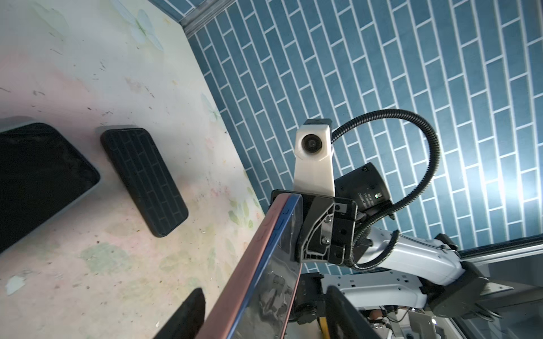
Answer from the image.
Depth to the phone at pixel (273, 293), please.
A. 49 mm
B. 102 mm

B

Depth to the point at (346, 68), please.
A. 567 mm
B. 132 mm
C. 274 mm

A

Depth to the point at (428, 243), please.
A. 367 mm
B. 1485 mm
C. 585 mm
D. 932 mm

A

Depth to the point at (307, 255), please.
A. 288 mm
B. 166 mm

B

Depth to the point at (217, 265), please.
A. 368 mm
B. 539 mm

A

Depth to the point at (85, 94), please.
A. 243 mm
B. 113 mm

A

